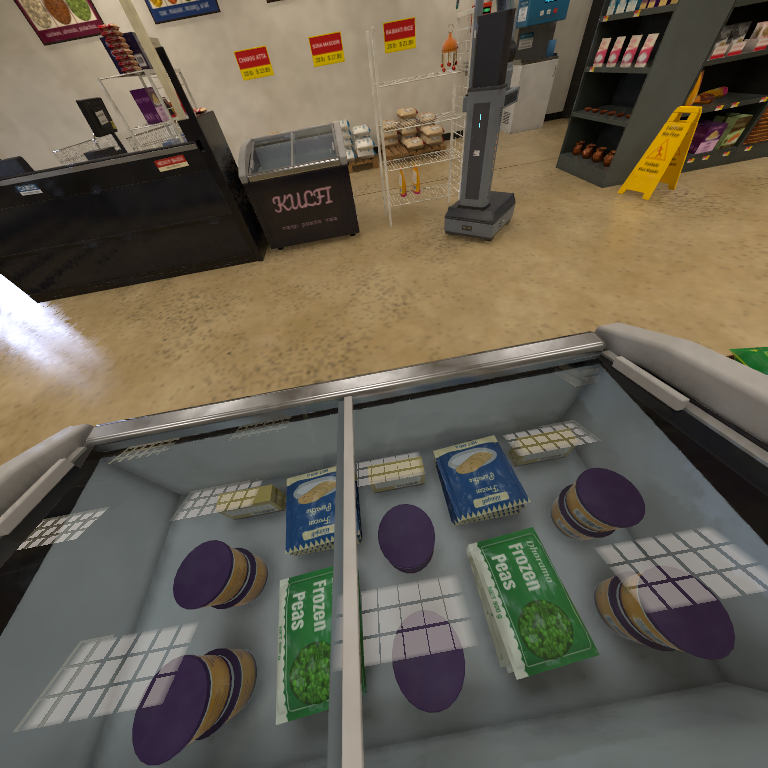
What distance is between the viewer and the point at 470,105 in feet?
6.36

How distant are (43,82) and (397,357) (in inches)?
282.77

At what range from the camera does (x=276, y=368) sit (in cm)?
177.2

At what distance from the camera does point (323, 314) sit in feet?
6.86

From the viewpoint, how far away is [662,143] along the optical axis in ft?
8.08

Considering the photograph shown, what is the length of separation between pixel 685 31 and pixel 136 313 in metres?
5.12

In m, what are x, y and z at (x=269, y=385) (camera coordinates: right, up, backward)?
(-0.709, -0.009, -1.683)

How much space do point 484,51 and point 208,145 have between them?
206.2 centimetres

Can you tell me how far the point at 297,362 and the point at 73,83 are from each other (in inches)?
255.59

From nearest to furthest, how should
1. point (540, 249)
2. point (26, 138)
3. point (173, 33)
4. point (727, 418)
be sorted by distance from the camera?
point (727, 418) < point (540, 249) < point (173, 33) < point (26, 138)

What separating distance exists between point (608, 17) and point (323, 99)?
157.55 inches

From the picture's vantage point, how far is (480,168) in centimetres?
215.1

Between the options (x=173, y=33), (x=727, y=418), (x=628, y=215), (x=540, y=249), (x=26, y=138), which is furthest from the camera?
(x=26, y=138)

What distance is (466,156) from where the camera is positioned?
2.15m

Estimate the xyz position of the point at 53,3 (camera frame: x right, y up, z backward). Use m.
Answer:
(-4.380, 5.043, -3.600)

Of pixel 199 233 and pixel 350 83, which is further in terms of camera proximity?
pixel 350 83

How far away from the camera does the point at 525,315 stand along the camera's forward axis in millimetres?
1805

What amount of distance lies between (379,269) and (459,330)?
42.00 inches

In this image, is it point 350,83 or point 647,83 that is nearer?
point 647,83

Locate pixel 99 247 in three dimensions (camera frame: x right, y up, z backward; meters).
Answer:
(-2.667, 1.280, -2.546)

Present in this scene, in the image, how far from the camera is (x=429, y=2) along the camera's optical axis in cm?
402.7

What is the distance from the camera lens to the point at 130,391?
1802 millimetres

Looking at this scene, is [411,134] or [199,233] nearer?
[199,233]
